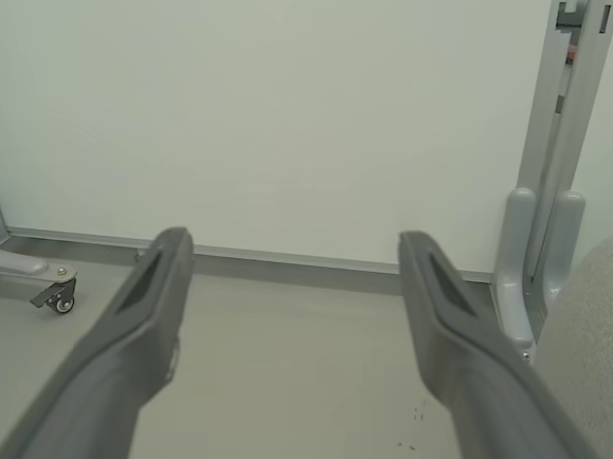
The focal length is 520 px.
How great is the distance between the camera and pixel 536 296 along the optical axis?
836mm

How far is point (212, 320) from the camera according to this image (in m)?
0.892

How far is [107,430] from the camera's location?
70mm

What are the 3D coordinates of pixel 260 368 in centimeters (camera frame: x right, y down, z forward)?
(-7.0, 21.1, 79.9)

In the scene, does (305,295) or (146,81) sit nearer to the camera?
(146,81)

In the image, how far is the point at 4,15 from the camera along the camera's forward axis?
795 millimetres

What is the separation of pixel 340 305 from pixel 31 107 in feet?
2.112

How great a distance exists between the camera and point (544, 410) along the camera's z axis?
7.3 centimetres

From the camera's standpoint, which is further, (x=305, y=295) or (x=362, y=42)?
(x=305, y=295)

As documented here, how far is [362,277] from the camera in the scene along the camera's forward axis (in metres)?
1.000

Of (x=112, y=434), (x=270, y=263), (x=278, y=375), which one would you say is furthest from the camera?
(x=270, y=263)

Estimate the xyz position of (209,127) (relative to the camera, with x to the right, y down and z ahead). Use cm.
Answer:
(-15.9, -16.6, 83.3)

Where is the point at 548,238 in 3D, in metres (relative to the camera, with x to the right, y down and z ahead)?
(0.365, 0.013, 0.809)

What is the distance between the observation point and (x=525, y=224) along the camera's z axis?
0.807 metres

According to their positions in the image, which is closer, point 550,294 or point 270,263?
point 550,294

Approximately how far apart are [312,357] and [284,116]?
37.5 centimetres

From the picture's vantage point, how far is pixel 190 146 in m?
0.855

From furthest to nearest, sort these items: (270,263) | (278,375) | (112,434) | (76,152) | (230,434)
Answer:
1. (270,263)
2. (76,152)
3. (278,375)
4. (230,434)
5. (112,434)

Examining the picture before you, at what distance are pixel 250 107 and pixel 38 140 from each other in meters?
0.408

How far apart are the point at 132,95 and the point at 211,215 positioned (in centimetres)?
24.2

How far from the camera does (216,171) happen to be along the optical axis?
871 millimetres

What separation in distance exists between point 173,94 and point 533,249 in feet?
2.022

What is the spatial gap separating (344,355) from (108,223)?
0.500 m
